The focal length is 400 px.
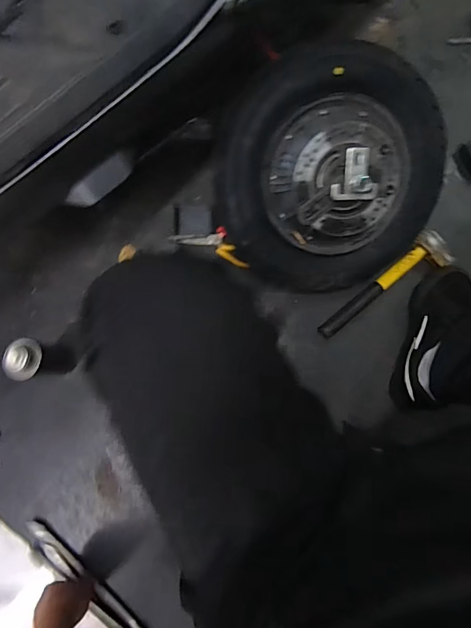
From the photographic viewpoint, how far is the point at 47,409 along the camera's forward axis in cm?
75.3

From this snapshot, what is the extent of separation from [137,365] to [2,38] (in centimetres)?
42.6

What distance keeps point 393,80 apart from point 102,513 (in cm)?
88.3

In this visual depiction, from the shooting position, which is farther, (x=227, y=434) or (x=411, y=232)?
(x=411, y=232)

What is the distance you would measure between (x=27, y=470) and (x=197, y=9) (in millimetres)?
772

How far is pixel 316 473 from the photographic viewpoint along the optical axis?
357mm

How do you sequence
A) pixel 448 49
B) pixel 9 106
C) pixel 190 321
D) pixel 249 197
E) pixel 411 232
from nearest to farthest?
pixel 190 321
pixel 9 106
pixel 249 197
pixel 411 232
pixel 448 49

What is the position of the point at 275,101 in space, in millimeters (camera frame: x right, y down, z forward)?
(63, -335, 626)

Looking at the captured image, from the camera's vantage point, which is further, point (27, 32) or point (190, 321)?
point (27, 32)

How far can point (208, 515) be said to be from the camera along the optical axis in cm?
33.6

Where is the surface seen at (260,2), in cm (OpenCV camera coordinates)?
(5.7, -71.8, 91.0)

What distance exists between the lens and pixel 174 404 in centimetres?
34.3

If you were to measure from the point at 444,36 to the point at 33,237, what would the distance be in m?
0.968

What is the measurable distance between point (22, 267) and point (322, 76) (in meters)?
0.616

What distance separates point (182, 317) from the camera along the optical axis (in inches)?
13.55

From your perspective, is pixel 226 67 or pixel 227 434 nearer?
pixel 227 434

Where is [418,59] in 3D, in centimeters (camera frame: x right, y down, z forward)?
(41.4, -57.6, 89.5)

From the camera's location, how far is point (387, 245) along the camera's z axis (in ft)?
2.444

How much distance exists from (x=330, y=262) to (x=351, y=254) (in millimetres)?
41

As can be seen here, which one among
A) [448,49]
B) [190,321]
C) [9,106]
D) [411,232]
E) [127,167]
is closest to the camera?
[190,321]

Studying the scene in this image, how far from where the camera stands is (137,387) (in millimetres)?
330

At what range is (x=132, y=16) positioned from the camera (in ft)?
1.522

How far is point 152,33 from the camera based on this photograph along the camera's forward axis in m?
0.468
